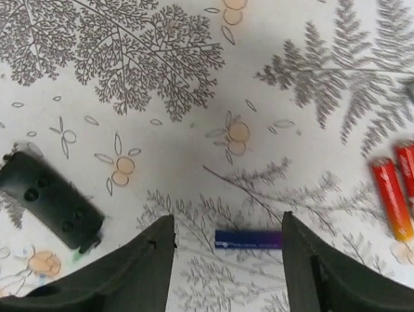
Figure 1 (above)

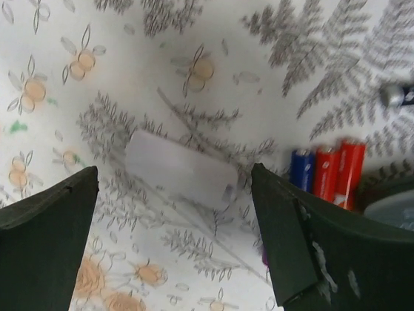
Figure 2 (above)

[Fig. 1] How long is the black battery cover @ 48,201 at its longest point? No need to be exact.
61 mm
